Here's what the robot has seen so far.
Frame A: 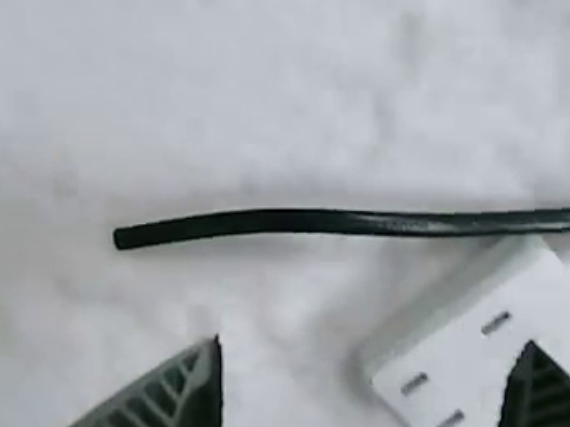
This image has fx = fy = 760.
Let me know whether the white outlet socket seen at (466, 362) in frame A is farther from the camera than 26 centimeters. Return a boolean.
false
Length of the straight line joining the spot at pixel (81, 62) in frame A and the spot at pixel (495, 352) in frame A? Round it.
around 11 centimeters
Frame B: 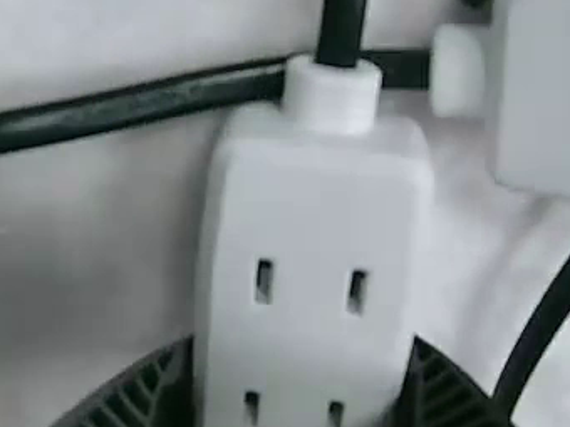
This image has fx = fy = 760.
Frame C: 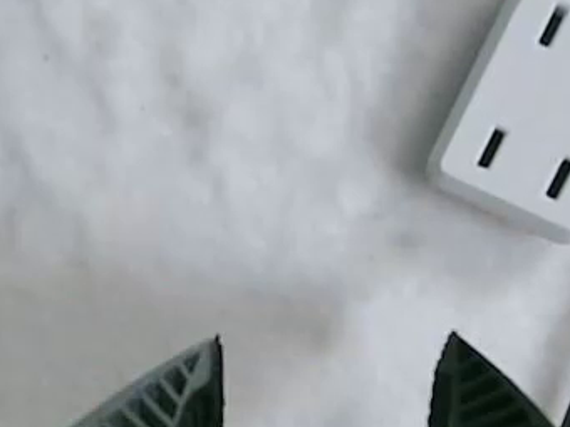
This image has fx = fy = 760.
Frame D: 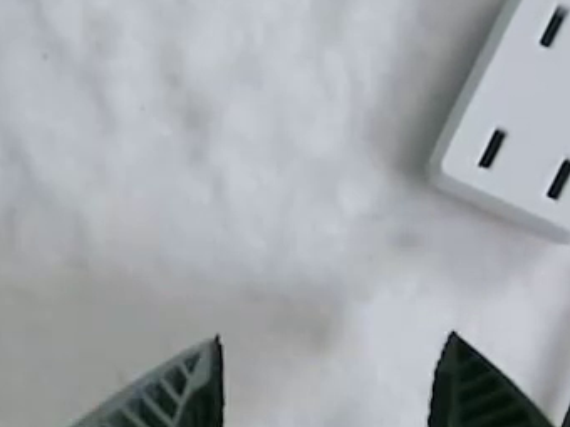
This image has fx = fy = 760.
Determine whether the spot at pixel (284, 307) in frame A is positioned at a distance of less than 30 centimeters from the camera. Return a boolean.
true
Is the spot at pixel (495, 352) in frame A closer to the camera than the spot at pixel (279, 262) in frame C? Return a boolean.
false
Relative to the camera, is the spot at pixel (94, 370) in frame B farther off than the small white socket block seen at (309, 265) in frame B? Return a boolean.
true
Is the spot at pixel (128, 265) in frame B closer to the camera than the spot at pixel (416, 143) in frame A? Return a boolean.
true
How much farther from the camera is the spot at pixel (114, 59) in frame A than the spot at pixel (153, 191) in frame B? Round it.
5 centimeters
